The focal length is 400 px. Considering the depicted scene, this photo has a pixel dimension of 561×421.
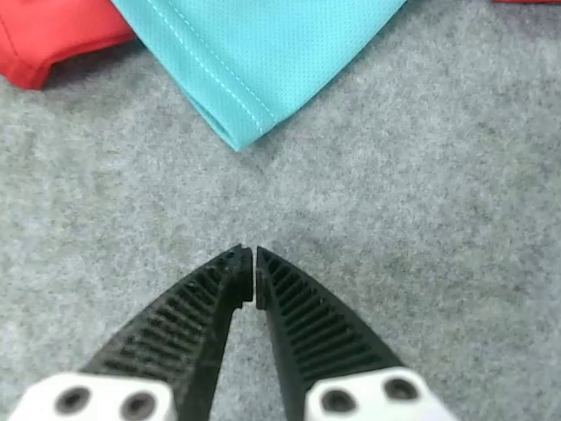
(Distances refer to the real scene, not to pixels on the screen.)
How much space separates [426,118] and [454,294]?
2.37 inches

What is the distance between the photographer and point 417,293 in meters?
0.14

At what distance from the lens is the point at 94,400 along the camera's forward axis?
0.234 feet

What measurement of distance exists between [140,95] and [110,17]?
0.083 ft

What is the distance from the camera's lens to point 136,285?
0.14 metres

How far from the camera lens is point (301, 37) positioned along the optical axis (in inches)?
5.35

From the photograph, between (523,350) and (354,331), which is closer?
(354,331)

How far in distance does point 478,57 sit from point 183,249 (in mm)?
121

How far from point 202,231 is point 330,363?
67 mm

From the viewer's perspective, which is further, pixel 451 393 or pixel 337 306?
pixel 451 393

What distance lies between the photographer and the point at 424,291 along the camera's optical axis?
0.14 meters

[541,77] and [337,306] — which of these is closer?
[337,306]

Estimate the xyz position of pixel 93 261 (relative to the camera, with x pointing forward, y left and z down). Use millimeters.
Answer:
(135, 63, 17)

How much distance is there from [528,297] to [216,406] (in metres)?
0.11

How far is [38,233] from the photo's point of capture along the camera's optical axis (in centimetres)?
13.5

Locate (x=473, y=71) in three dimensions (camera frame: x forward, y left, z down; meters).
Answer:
(0.139, -0.067, -0.048)

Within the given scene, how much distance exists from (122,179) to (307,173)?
63mm

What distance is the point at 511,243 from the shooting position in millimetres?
136

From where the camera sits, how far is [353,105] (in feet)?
0.45

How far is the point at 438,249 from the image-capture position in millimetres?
136

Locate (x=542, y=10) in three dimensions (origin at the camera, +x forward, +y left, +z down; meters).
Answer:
(0.141, -0.093, -0.071)
